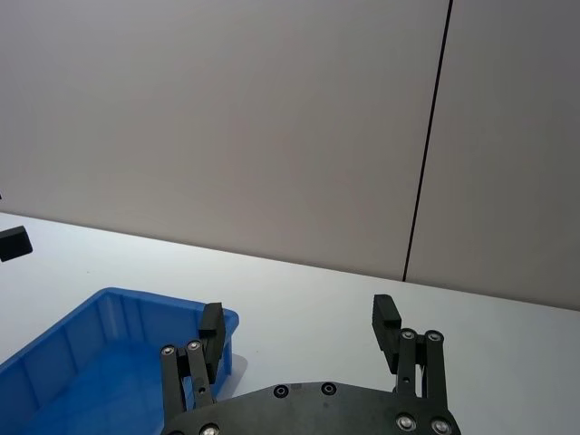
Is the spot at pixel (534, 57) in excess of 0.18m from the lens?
Yes

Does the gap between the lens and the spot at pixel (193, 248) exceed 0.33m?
Yes

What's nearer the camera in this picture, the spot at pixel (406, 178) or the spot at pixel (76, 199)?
The spot at pixel (406, 178)

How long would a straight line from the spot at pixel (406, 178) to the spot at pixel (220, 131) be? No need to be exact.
0.30m

